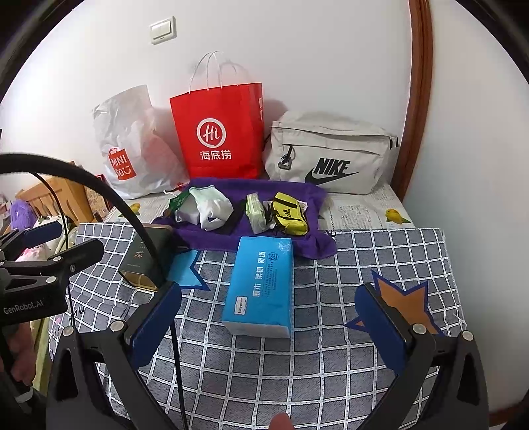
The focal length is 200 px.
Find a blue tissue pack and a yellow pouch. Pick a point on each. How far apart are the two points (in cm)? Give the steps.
Blue tissue pack: at (258, 306), depth: about 24.8 cm
Yellow pouch: at (287, 212), depth: about 42.7 cm
Difference across the image: about 14.2 cm
Depth difference = 42.7 - 24.8 = 17.9 cm
Straight-line distance = sqrt(difference across the image^2 + depth difference^2) = sqrt(14.2^2 + 17.9^2) = 22.8 cm
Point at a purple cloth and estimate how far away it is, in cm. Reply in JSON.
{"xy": [316, 244], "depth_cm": 36.3}
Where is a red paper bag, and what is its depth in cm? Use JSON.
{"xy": [219, 123], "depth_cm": 45.7}
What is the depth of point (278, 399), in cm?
19.3
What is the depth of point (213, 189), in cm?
45.6
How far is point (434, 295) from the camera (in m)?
0.28
